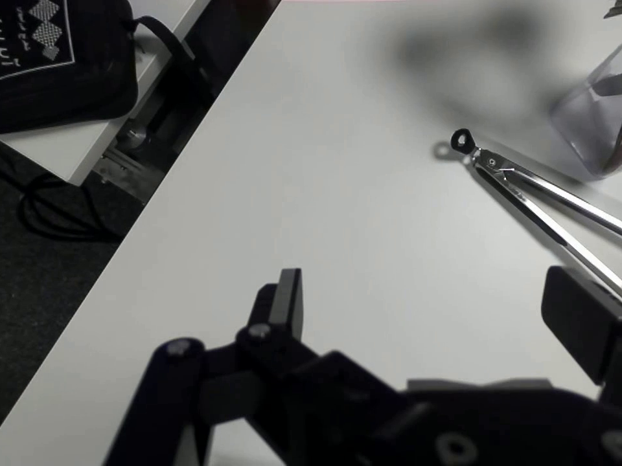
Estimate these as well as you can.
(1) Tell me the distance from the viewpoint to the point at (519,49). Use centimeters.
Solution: approximately 49.3 centimeters
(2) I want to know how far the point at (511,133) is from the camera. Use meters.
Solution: approximately 0.481 meters
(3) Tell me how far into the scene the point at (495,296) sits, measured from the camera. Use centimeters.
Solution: approximately 45.9 centimeters
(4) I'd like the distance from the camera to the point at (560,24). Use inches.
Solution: approximately 19.4 inches
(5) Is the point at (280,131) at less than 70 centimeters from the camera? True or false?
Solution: true
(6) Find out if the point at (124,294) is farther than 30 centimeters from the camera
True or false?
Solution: true
